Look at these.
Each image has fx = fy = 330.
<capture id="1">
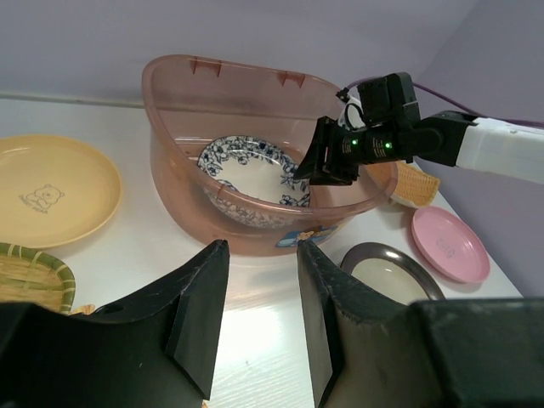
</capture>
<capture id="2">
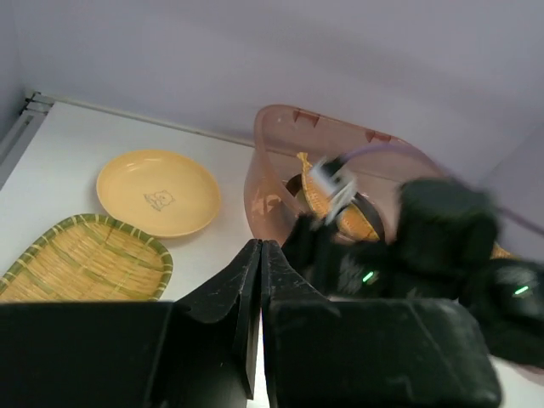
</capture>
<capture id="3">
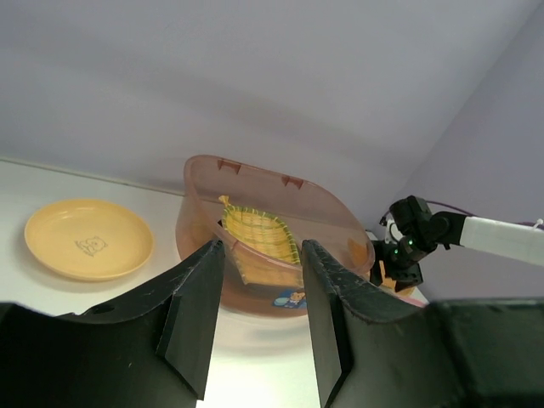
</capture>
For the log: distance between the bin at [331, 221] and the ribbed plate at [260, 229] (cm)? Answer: 19.4
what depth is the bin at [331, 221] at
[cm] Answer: 82.9
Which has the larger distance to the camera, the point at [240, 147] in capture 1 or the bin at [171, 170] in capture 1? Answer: point at [240, 147] in capture 1
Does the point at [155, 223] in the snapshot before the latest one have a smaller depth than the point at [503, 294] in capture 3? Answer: Yes
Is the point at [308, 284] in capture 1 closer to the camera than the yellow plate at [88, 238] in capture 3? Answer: Yes
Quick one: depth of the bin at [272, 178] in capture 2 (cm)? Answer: 47.1
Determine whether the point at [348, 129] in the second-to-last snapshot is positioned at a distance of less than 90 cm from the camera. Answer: Yes
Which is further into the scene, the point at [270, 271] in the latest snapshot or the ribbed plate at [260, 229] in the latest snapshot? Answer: ribbed plate at [260, 229] in the latest snapshot
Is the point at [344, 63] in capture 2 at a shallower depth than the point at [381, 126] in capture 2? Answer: Yes
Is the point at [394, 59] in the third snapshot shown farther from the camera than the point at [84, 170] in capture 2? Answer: Yes
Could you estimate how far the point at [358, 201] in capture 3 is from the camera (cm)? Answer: 109.3
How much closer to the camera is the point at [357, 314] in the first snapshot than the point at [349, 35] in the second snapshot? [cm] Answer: 57.7
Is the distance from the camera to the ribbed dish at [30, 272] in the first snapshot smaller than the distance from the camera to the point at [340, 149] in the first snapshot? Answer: Yes
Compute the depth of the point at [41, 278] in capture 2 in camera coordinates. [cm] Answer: 39.6
